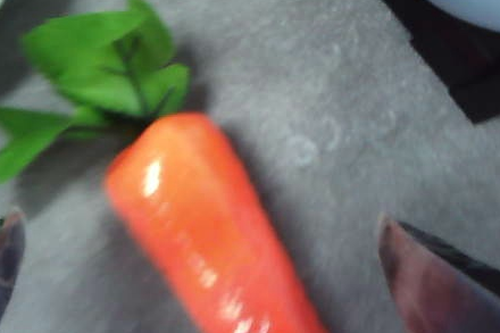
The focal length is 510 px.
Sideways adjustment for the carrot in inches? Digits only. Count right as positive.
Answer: 0.1
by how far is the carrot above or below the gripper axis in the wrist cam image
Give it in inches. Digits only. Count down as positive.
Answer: 0.5
